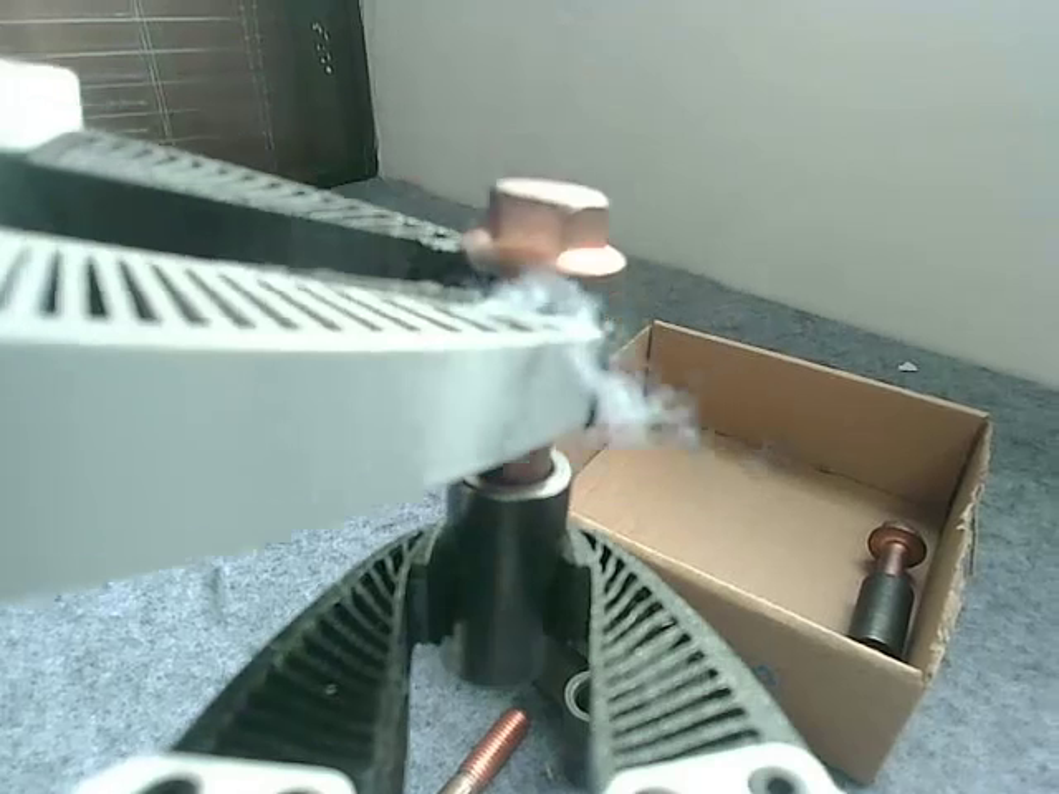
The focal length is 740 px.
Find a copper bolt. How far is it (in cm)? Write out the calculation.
Pixel: (896, 545)
Edges: (875, 557), (921, 534)
Size in the image = √((921 - 875)² + (557 - 534)²) = 51 px
Real size ≈ 1.9 cm
Depth = focal length × real size / size in the image = 740 × 1.9 / 51 = 27.6 cm
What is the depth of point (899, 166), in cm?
42.1
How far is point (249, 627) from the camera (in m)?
0.271
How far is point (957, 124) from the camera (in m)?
0.393
